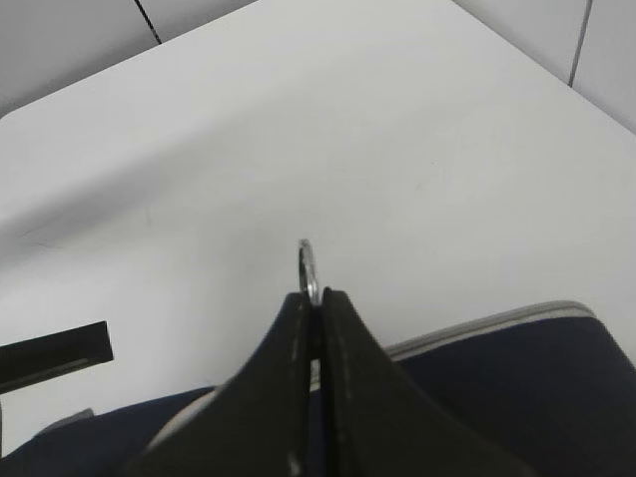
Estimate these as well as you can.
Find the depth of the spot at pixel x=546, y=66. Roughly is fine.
Approximately 20 inches.
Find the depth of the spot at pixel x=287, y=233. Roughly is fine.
Approximately 18 inches.
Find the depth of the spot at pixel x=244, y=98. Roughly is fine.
Approximately 24 inches.
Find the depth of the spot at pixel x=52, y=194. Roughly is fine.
Approximately 23 inches.
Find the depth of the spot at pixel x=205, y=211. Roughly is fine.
Approximately 20 inches.
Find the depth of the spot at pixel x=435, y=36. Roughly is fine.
Approximately 24 inches.
